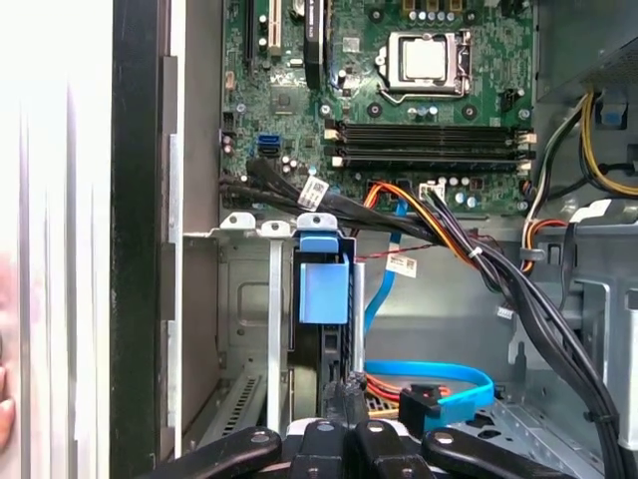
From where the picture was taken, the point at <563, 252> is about 250 mm away.
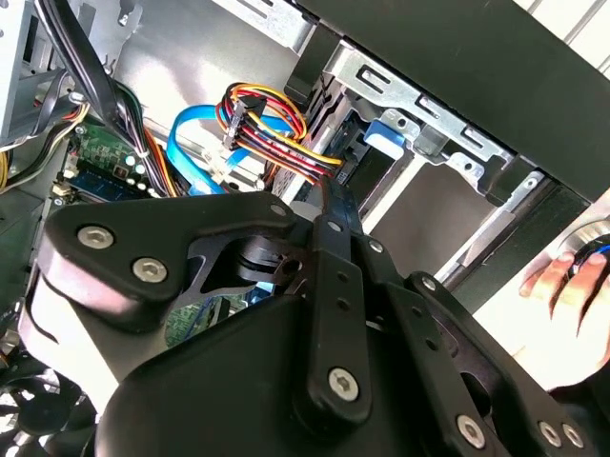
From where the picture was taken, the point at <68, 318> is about 70 mm away.
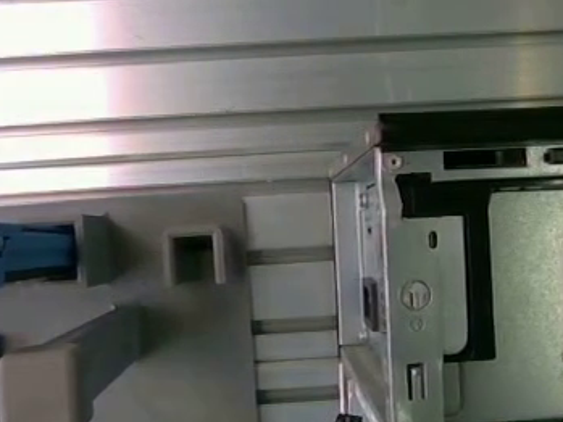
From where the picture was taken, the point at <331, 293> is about 365 mm away.
